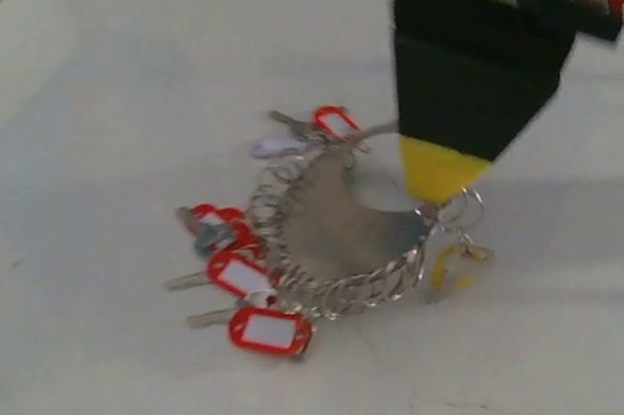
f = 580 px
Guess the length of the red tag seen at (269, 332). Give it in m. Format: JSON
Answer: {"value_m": 0.045}
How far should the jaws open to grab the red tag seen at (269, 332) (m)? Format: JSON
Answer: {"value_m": 0.024}
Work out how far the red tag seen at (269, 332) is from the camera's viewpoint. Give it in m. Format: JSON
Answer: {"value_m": 0.300}
